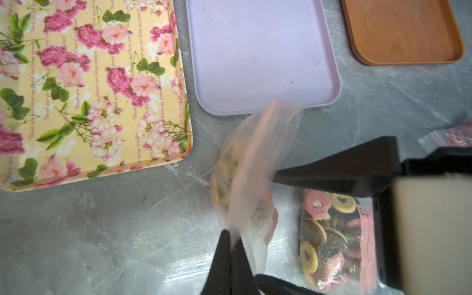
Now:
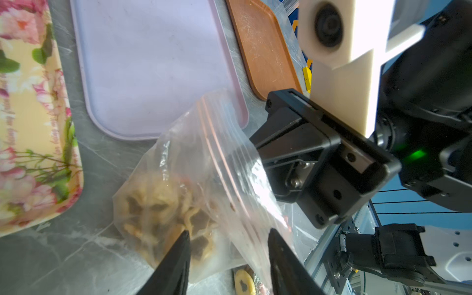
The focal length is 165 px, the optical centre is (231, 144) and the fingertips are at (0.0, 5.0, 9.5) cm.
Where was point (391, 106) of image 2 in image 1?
out of view
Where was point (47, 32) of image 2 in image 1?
[176, 44]
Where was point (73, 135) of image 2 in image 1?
[188, 112]
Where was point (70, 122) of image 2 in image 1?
[186, 103]
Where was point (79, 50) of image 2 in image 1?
[192, 52]
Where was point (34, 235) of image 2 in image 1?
[172, 169]
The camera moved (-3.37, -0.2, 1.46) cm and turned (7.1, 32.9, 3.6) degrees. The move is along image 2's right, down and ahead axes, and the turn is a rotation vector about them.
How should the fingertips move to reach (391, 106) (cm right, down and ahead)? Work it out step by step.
Match in image 1: out of view, so can't triangulate
Estimated depth ≈ 14.0 cm
Right of the camera = (x - centre x) · depth / focal length = (391 - 231) · 14.0 / 165 = 13.6 cm
Down from the camera = (y - centre y) · depth / focal length = (106 - 144) · 14.0 / 165 = -3.2 cm
Offset = (right, down, depth) - fingertips = (13.6, -3.2, 14.0) - (0.0, 5.0, 9.5) = (13.6, -8.2, 4.5) cm
Between the fingers? no
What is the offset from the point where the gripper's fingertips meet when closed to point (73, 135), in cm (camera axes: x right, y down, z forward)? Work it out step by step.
Match in image 1: (188, 112)
Lens distortion: small
With the camera's turn undone = (188, 112) rotated by (-7.1, -32.9, -3.6) degrees = (51, 132)
Shift in x = 51 - 73 = -22 px
Pixels from centre = 51 - 231 = -180 px
Depth = (focal length · move right - pixels from centre · move ahead) / shift = (165 · (-3.37) - (-180) · 1.46) / (-22) = (-556.05 - (-262.8)) / (-22) = -293.25 / (-22) = 13.3 cm
Right of the camera = (x - centre x) · depth / focal length = (73 - 231) · 13.3 / 165 = -12.7 cm
Down from the camera = (y - centre y) · depth / focal length = (135 - 144) · 13.3 / 165 = -0.7 cm
Offset = (right, down, depth) - fingertips = (-12.7, -0.7, 13.3) - (0.0, 5.0, 9.5) = (-12.7, -5.7, 3.8) cm
Between the fingers? no
